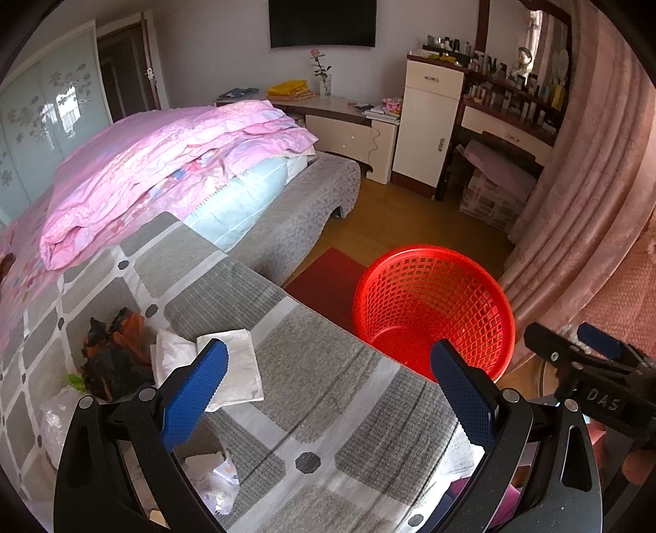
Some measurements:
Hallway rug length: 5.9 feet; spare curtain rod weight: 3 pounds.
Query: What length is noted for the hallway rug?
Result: The hallway rug is noted as 5.9 feet long.
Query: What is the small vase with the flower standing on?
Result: The vase is standing on the low cabinet against the wall.
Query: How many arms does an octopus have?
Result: Eight arms
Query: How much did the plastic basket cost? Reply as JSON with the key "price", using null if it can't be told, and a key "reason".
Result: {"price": null, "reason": "The photo can't show what the basket cost."}
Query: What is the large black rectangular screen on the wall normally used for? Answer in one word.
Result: Watching
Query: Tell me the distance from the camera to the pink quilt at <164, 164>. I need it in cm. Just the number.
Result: 60.4
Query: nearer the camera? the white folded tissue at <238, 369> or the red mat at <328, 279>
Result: white folded tissue
